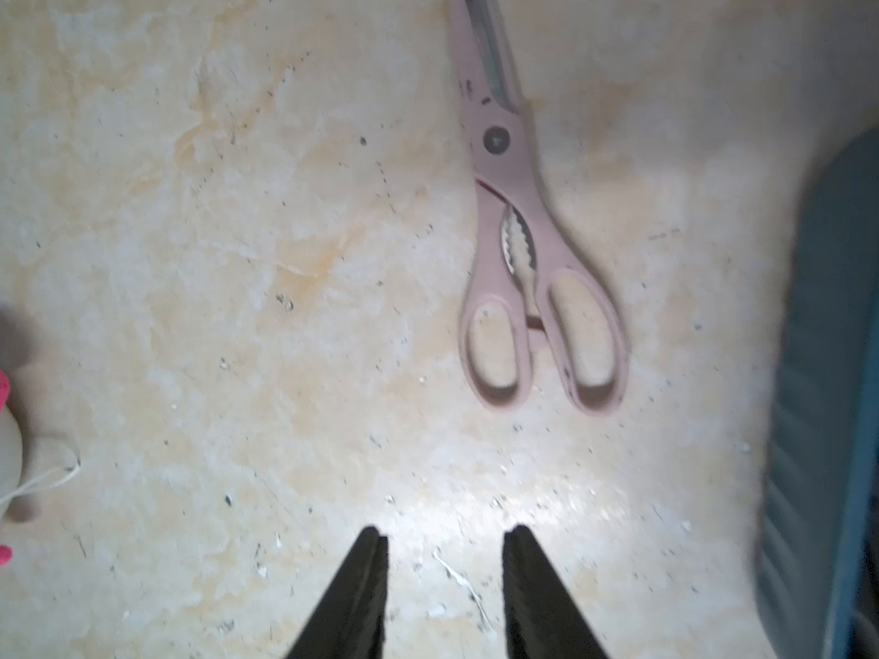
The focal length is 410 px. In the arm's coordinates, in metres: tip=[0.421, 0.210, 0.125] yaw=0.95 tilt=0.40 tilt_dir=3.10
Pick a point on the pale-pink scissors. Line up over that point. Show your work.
Pale-pink scissors: at (497, 139)
Going straight down, the gripper lands at: (473, 404)
Offset right in the image ≈ 0.008 m
Offset up in the image ≈ 0.114 m
Image right, in the arm's axes = (cos(yaw), sin(yaw)) = (cos(0.95), sin(0.95)) = (0.582, 0.813)
Image up, in the arm's axes = (-sin(yaw), cos(yaw)) = (-0.813, 0.582)
Move = offset right · image right + offset up · image up = 0.008 · (0.582, 0.813) + 0.114 · (-0.813, 0.582) = (-0.088, 0.073) m
New position = tip + move = (0.421, 0.210) + (-0.088, 0.073) = (0.333, 0.283) m
Length of the move = √((-0.088)² + 0.073²) = 0.114 m
Already lined up (within 0.02 m)? 0.114 ≥ 0.02, so no
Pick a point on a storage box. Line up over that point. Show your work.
Storage box: at (839, 340)
Going straight down, the gripper lands at: (473, 404)
Offset right in the image ≈ 0.119 m
Offset up in the image ≈ 0.041 m
Image right, in the arm's axes = (cos(yaw), sin(yaw)) = (cos(0.95), sin(0.95)) = (0.582, 0.813)
Image up, in the arm's axes = (-sin(yaw), cos(yaw)) = (-0.813, 0.582)
Move = offset right · image right + offset up · image up = 0.119 · (0.582, 0.813) + 0.041 · (-0.813, 0.582) = (0.036, 0.121) m
New position = tip + move = (0.421, 0.210) + (0.036, 0.121) = (0.457, 0.331) m
Length of the move = √(0.036² + 0.121²) = 0.126 m
Already lined up (within 0.02 m)? 0.126 ≥ 0.02, so no
